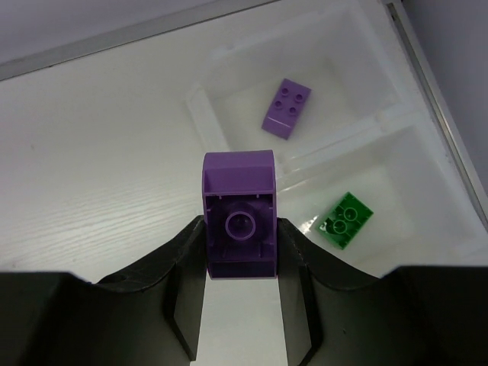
Can you estimate how wide the flat purple brick at (287,108) actually is? about 1.2 in
How far off is the green brick at (345,221) from whoever took this picture? about 11.4 in
Distance from the flat purple brick at (287,108) to the tray at (204,114)? about 3.4 in
Can the hand, opened 3 in, get around the green brick at (345,221)? yep
If you measured the flat purple brick at (287,108) with a tape, what would you get along its longest side? about 2.4 in
